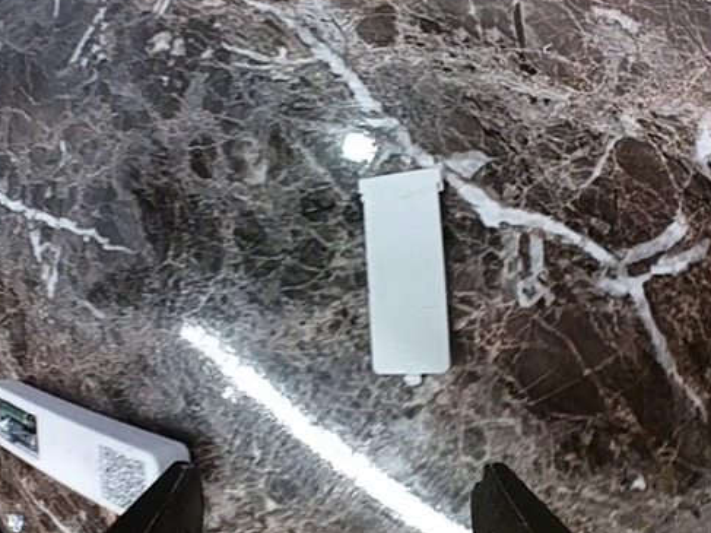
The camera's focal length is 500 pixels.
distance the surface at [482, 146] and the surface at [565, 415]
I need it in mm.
83 mm or so.

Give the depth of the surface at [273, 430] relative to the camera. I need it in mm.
It's roughly 170 mm from the lens.

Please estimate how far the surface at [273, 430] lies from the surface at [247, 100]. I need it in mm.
Looks like 123 mm.

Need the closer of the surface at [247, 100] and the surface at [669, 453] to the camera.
The surface at [669, 453].

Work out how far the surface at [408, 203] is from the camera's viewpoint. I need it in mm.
150 mm, roughly.

